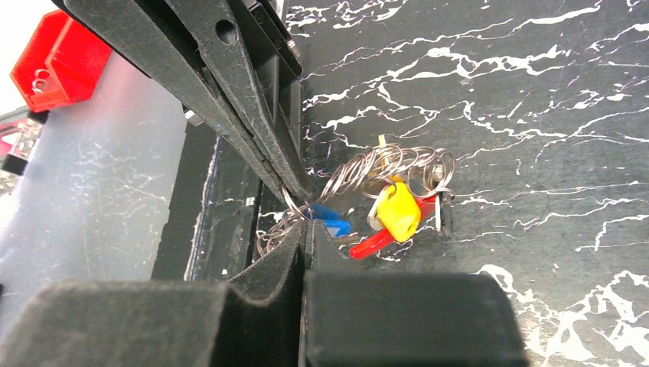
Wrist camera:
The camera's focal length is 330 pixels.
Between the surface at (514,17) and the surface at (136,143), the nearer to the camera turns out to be the surface at (514,17).
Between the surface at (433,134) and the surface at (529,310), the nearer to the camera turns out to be the surface at (529,310).
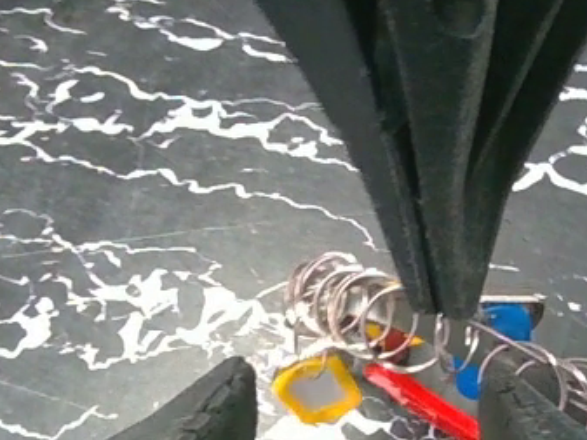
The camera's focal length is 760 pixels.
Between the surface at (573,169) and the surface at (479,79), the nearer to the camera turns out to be the surface at (479,79).
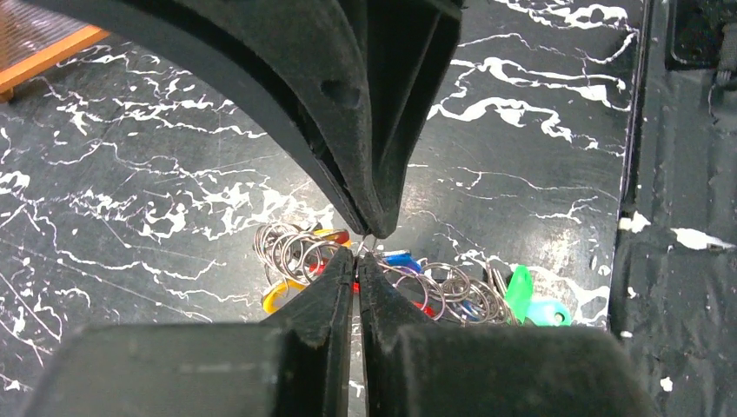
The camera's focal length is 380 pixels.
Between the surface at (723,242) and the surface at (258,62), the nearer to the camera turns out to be the surface at (258,62).
